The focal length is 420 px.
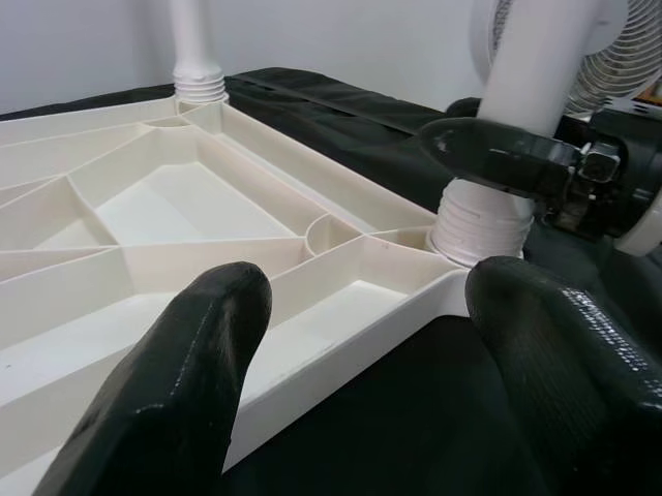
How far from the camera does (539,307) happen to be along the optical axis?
74mm

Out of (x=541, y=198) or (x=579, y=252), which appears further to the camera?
(x=579, y=252)

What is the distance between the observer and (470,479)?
156 mm

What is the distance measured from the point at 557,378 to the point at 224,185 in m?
0.298

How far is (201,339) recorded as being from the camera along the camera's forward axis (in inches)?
2.54

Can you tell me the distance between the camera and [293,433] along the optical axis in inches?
6.66

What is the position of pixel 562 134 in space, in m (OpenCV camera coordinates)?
(0.109, -0.054, 0.200)

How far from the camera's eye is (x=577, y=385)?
2.47 inches

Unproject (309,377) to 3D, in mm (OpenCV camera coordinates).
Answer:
(-10, 52, 165)

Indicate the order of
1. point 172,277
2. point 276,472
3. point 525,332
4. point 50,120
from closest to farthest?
1. point 525,332
2. point 276,472
3. point 172,277
4. point 50,120

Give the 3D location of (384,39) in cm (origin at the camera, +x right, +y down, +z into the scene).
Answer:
(9.4, -40.1, 80.3)

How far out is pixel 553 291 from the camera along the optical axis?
0.074m

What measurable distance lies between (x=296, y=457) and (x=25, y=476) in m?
0.096

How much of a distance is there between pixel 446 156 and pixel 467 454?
12.9cm

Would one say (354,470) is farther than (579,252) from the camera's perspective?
No

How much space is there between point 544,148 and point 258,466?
17.5cm

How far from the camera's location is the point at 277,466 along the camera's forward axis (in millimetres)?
158

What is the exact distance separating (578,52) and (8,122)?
35.4cm

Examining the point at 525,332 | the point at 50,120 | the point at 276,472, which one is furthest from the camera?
the point at 50,120

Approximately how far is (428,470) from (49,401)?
0.145 m

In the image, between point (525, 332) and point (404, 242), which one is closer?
point (525, 332)

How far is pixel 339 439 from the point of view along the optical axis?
0.168 metres

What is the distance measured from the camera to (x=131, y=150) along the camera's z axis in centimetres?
32.5
